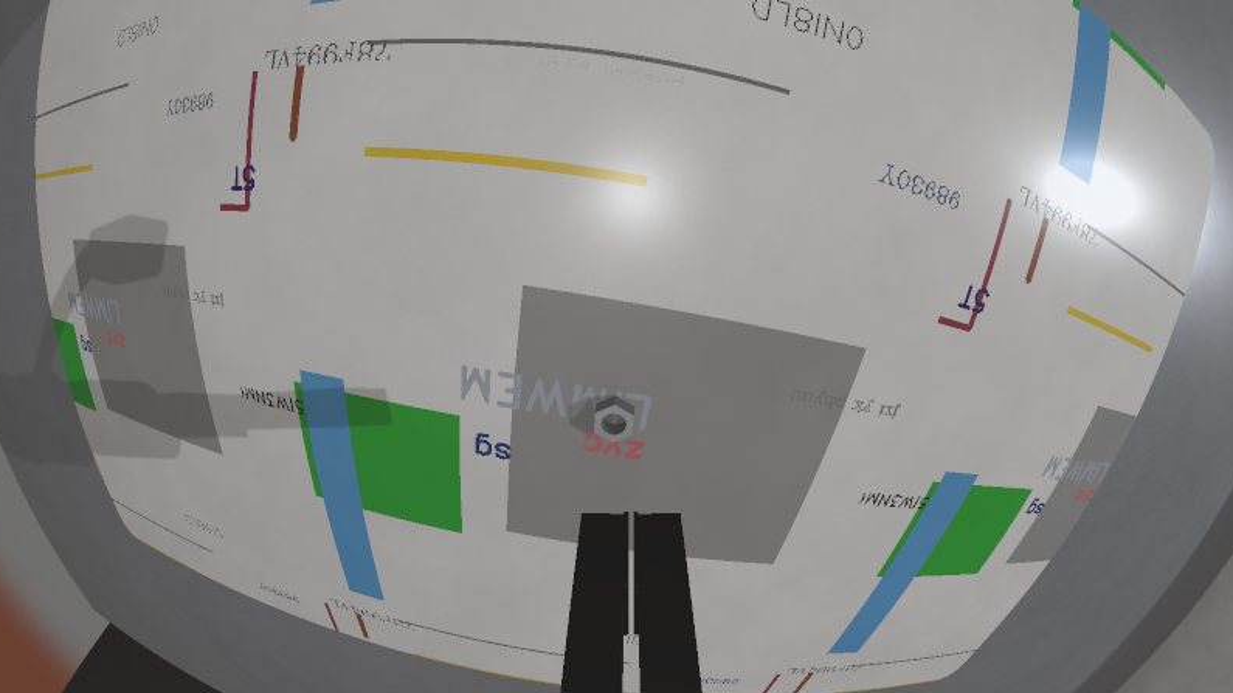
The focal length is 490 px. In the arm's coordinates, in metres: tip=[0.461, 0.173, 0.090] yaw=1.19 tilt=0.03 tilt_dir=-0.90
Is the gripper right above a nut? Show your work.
Nut: at (611, 428)
Going straight down, the gripper lands at: (633, 385)
Error right in the image: about -0.008 m
Error up in the image: about -0.015 m
Image right, in the arm's axes = (cos(yaw), sin(yaw)) = (cos(1.19), sin(1.19)) = (0.372, 0.928)
Image up, in the arm's axes = (-sin(yaw), cos(yaw)) = (-0.928, 0.372)
Move = error right * image right + error up * image up = -0.008 * (0.372, 0.928) + (-0.015) * (-0.928, 0.372) = (0.011, -0.013) m
Goal = tip + move = (0.461, 0.173) + (0.011, -0.013) = (0.472, 0.160) m
Distance to move = sqrt(0.011^2 + (-0.013)^2) = 0.017 m
Lined up (within 0.02 m)? 0.017 < 0.02, so yes
